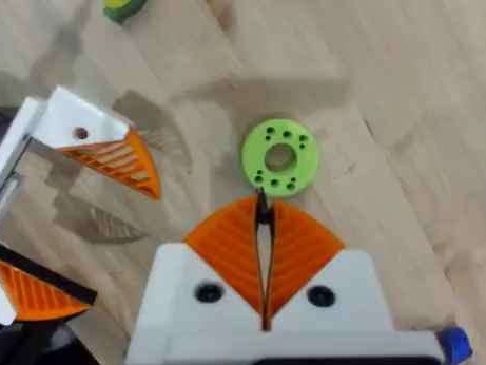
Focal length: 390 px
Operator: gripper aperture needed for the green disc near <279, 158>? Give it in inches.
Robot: ~3.6 inches
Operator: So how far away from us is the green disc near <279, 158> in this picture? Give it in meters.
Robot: ~0.454 meters
